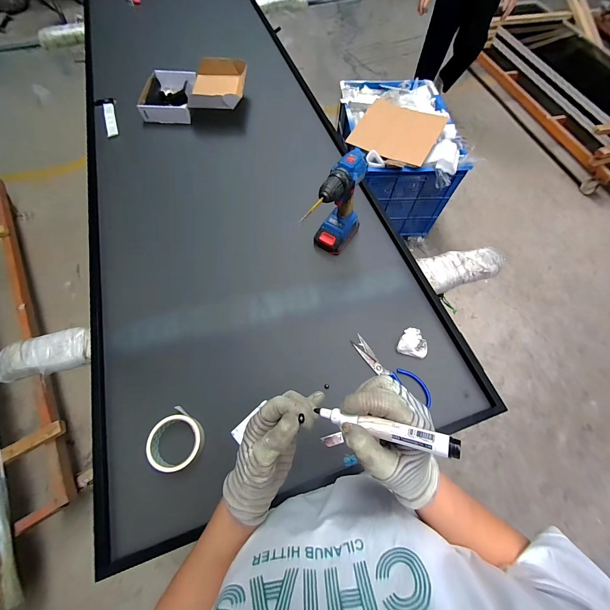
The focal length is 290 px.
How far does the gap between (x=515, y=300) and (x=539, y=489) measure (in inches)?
39.21

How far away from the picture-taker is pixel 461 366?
620 mm

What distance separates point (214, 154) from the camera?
3.355 feet

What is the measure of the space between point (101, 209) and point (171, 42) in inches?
39.25

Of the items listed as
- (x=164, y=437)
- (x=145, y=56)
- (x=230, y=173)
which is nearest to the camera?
(x=164, y=437)

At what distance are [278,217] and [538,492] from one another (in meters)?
1.719

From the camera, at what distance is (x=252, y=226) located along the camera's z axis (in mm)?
1167

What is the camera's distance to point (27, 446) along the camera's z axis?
3.506 feet

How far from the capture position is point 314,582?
252 mm

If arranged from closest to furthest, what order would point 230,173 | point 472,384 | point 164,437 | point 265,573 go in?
point 265,573
point 164,437
point 472,384
point 230,173

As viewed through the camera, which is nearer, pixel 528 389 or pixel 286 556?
pixel 286 556

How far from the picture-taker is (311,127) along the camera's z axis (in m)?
1.063

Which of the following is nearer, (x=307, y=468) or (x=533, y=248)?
(x=307, y=468)

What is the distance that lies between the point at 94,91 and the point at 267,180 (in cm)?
72.0

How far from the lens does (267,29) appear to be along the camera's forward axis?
127.0cm

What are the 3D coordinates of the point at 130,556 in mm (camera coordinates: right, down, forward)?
(-291, 420, 475)

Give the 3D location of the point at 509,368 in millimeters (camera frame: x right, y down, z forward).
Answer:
(1120, 349, 1562)

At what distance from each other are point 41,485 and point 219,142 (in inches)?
58.47

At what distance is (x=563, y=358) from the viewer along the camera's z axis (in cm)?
160.8

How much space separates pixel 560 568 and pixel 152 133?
4.472ft

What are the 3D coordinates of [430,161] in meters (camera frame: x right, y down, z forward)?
(0.607, -0.693, 1.381)

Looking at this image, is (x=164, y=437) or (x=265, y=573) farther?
(x=164, y=437)

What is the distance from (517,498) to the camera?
1.305m
